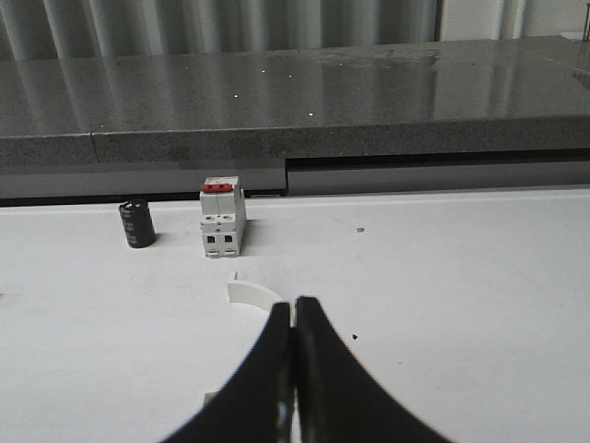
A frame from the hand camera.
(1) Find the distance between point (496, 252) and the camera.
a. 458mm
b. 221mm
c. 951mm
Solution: a
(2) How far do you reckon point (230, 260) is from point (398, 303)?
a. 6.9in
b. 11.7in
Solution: a
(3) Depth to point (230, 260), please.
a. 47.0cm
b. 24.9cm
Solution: a
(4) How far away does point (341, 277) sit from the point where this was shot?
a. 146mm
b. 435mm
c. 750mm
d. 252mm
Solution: b
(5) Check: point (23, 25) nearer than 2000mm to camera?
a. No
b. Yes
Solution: b
